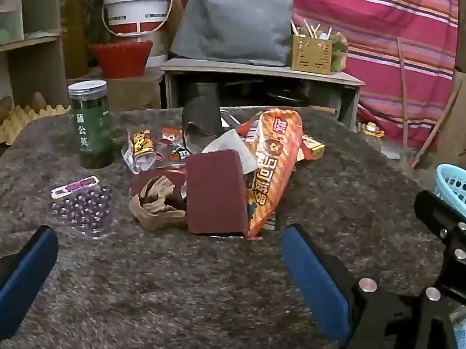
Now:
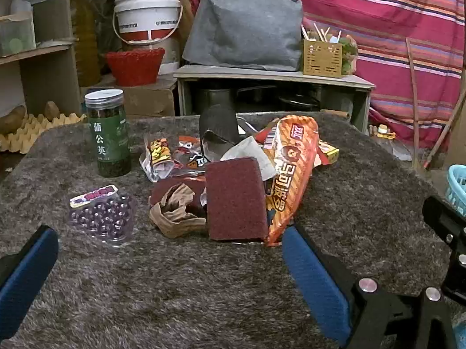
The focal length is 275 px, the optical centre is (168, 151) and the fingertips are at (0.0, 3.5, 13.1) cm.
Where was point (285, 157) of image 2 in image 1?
[267, 151]
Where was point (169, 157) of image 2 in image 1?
[151, 149]
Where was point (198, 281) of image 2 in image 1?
[175, 274]
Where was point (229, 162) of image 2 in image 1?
[210, 155]
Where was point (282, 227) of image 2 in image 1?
[263, 222]
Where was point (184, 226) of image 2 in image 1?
[163, 218]
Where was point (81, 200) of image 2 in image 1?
[62, 191]
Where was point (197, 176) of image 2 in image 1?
[179, 168]
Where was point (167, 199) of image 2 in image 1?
[147, 191]
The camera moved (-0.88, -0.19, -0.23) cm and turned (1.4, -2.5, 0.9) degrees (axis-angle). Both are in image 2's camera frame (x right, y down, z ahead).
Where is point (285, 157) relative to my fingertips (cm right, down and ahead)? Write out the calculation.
In image 1: (267, 151)
Lens distortion: small
Without the rotation = (267, 151) rotated by (-1.4, 2.5, -0.9) degrees = (281, 156)
Shift in x = 281 - 285 = -4 px, too small to triangulate
Depth by eye ~ 27.1 cm
Right of the camera ~ 12.3 cm
Down from the camera ~ 0.6 cm
From the fingertips = (right, down, depth) - fingertips = (12.3, 0.6, 27.1) - (0.0, 3.5, 13.1) = (12.3, -2.9, 14.0) cm
Would the fingertips close on that exact spot? no
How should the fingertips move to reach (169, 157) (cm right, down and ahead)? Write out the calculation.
In image 1: (151, 149)
Lens distortion: small
Without the rotation = (151, 149) rotated by (-1.4, 2.5, -0.9) degrees = (163, 156)
Shift in x = 163 - 169 = -6 px, too small to triangulate
Depth by eye ~ 39.7 cm
Right of the camera = (x - centre x) * depth / focal length = (169 - 168) * 39.7 / 275 = 0.1 cm
Down from the camera = (y - centre y) * depth / focal length = (157 - 151) * 39.7 / 275 = 0.9 cm
From the fingertips = (right, down, depth) - fingertips = (0.1, 0.9, 39.7) - (0.0, 3.5, 13.1) = (0.1, -2.6, 26.6) cm
Would the fingertips close on that exact spot? no
